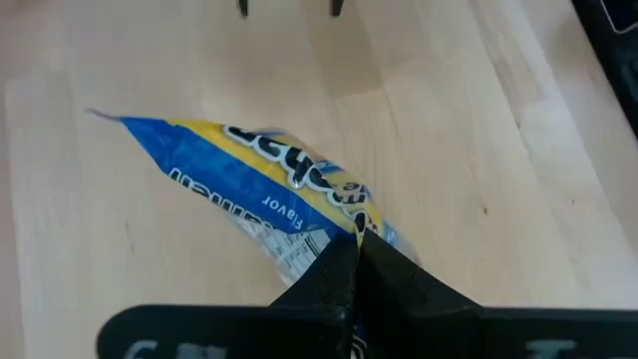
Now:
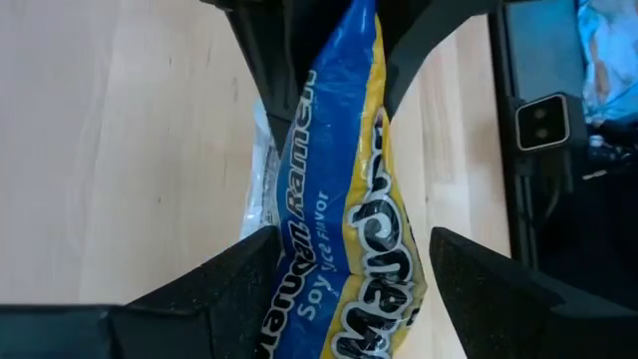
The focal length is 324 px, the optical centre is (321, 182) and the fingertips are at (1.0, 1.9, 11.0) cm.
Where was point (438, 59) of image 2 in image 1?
out of view
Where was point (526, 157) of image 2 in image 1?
[626, 39]
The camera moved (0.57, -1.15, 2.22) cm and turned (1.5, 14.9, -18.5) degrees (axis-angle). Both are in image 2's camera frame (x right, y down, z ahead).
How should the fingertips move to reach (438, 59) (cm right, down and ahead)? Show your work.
Same point in image 1: out of view, so can't triangulate
Depth by eye ≈ 30.4 cm
Right of the camera ≈ 11.0 cm
Down from the camera ≈ -11.7 cm
Offset = (right, down, depth) − fingertips = (11.0, -11.7, 30.4) − (1.0, 1.9, 11.0) = (10.0, -13.6, 19.4) cm
Between the fingers? no
